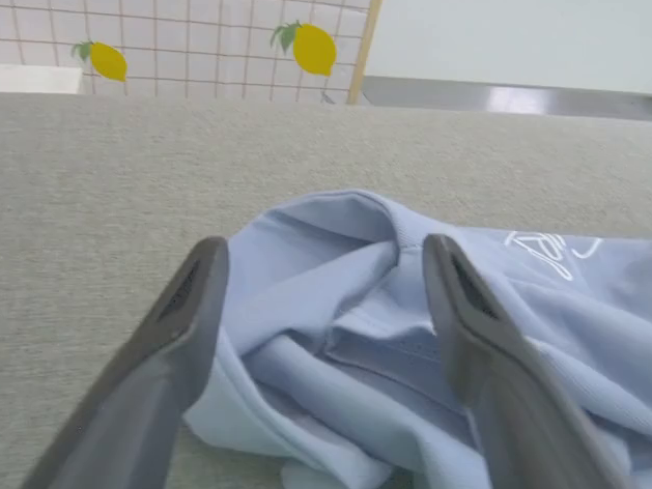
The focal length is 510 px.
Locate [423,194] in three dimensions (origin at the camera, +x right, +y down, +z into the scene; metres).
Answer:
(0.059, -0.031, 0.309)

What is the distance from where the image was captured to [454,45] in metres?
1.16

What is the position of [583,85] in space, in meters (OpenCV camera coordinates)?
(0.687, -0.428, 1.351)

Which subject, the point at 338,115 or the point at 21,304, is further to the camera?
the point at 338,115

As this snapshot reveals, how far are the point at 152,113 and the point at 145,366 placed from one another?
0.29 meters

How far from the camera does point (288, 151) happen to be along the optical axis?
317 millimetres

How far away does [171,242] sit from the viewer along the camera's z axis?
23.4cm

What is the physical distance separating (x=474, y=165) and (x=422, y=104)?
95.8 centimetres

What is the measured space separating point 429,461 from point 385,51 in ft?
3.60

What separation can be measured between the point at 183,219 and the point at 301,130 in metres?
0.13

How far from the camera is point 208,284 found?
93 millimetres

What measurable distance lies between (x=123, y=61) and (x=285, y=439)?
2.628 feet

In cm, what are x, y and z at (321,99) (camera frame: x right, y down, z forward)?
(-0.8, -27.5, 94.5)

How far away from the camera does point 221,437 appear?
0.525 feet

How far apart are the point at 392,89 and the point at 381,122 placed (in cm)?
87.0

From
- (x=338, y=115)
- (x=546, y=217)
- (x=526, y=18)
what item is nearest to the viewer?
(x=546, y=217)

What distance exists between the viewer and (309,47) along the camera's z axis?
863 millimetres

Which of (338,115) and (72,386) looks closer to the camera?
(72,386)

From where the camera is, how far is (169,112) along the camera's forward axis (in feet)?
1.09

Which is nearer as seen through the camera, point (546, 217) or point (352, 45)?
point (546, 217)

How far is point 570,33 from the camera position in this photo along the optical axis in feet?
4.02

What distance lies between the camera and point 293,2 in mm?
801

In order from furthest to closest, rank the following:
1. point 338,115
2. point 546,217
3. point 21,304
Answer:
point 338,115 → point 546,217 → point 21,304
